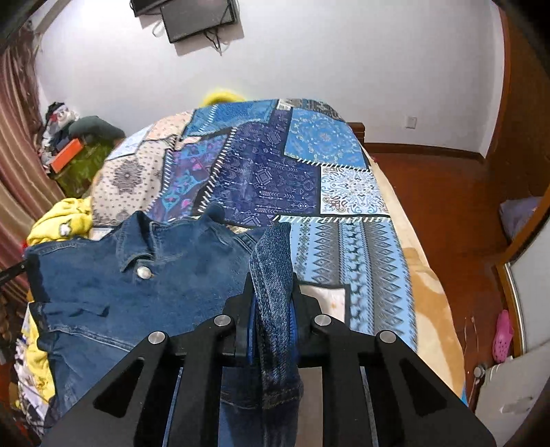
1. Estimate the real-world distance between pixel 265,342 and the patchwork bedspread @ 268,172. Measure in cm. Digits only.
35.8
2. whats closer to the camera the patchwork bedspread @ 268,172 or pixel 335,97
patchwork bedspread @ 268,172
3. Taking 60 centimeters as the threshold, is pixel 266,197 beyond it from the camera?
no
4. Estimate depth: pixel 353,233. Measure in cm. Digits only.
30.1
